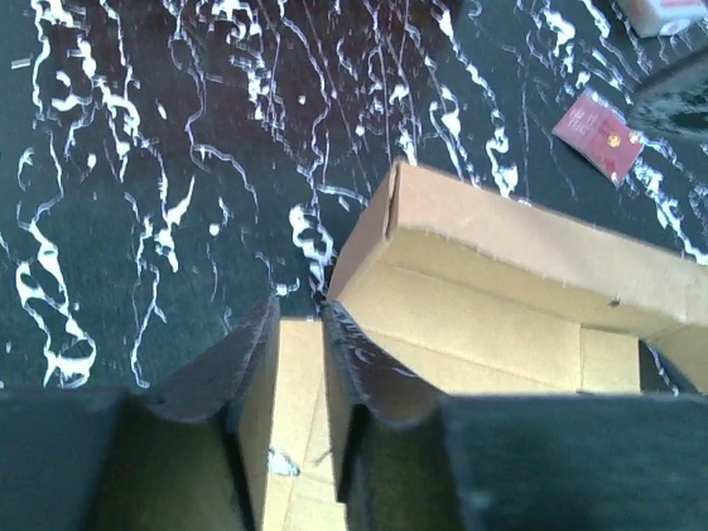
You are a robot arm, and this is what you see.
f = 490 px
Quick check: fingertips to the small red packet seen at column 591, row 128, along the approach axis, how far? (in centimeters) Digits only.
26.7

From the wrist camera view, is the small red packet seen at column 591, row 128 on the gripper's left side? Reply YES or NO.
NO.

